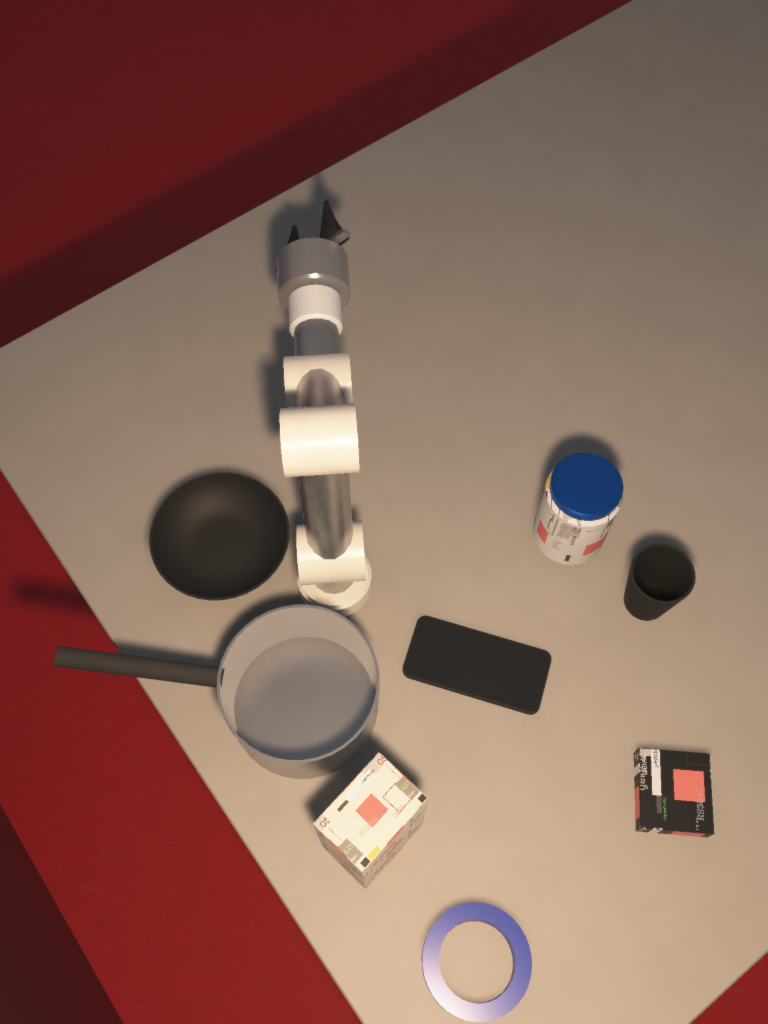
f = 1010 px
Does the camera see point <505, 1001> from a shorter distance than point <217, 817>? Yes or no?
Yes.
Less than 70 cm from the camera: is that where the box @ <673, 792> is? Yes or no?
No.
At what distance from the camera does the jar @ <577, 508> appear?
109.1 cm.
